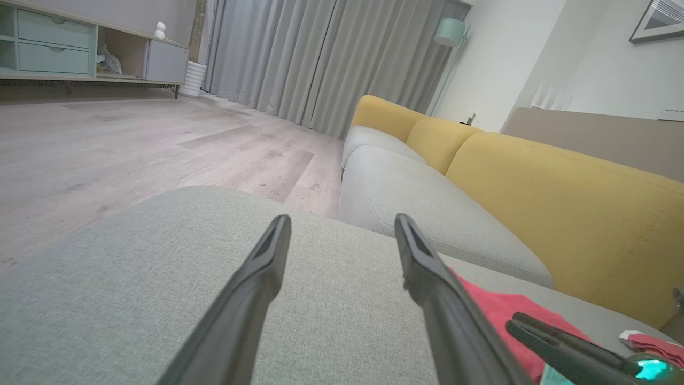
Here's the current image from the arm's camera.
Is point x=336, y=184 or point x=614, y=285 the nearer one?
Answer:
Looks like point x=614, y=285.
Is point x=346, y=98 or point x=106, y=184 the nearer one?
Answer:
Looks like point x=106, y=184.
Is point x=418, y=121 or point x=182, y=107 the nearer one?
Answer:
Looks like point x=182, y=107.
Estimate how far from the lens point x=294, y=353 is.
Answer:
It's roughly 0.7 feet from the lens.
